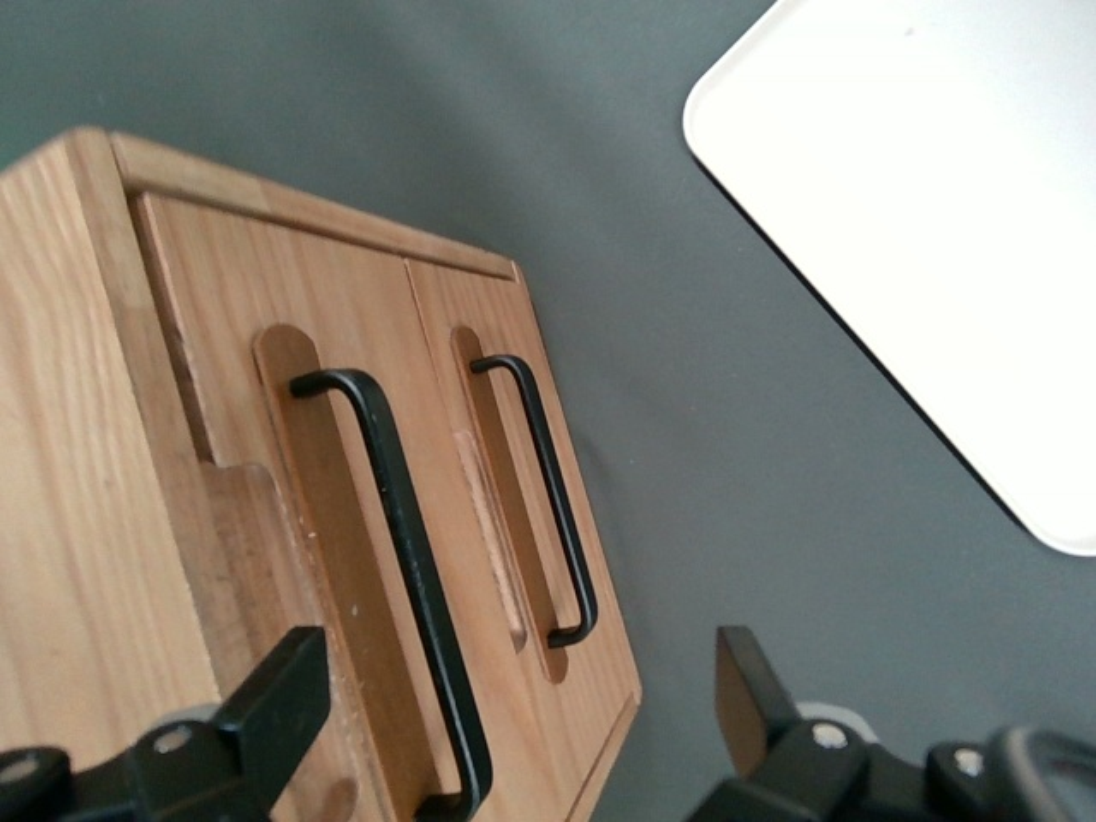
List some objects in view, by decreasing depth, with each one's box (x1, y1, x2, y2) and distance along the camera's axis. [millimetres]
- silver laptop: [683, 0, 1096, 555]; 389 mm
- wooden cabinet: [0, 130, 639, 820]; 175 mm

